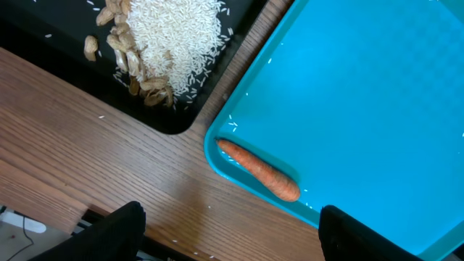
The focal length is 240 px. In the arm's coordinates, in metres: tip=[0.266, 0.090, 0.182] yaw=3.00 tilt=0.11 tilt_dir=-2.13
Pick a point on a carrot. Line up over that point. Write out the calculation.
Carrot: pixel (259, 170)
Where the gripper would land: (225, 104)
Error right in the image ≈ 0.041 m
Error up in the image ≈ -0.079 m
Image right, in the arm's axes = (cos(yaw), sin(yaw)) = (cos(3.00), sin(3.00)) = (-0.990, 0.141)
Image up, in the arm's axes = (-sin(yaw), cos(yaw)) = (-0.141, -0.990)
Move = error right × image right + error up × image up = 0.041 × (-0.990, 0.141) + (-0.079) × (-0.141, -0.990) = (-0.029, 0.084) m
Target = tip + move = (0.266, 0.090) + (-0.029, 0.084) = (0.237, 0.174) m
Length of the move = √((-0.029)² + 0.084²) = 0.089 m
Lined up already (within 0.02 m)? 0.089 ≥ 0.02, so no
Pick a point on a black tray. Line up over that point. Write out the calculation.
Black tray: pixel (51, 30)
Where the gripper would land: (225, 104)
Error right in the image ≈ -0.178 m
Error up in the image ≈ 0.077 m
Image right, in the arm's axes = (cos(yaw), sin(yaw)) = (cos(3.00), sin(3.00)) = (-0.990, 0.141)
Image up, in the arm's axes = (-sin(yaw), cos(yaw)) = (-0.141, -0.990)
Move = error right × image right + error up × image up = -0.178 × (-0.990, 0.141) + 0.077 × (-0.141, -0.990) = (0.165, -0.101) m
Target = tip + move = (0.266, 0.090) + (0.165, -0.101) = (0.431, -0.011) m
Length of the move = √(0.165² + (-0.101)²) = 0.193 m
Lined up already (within 0.02 m)? 0.193 ≥ 0.02, so no
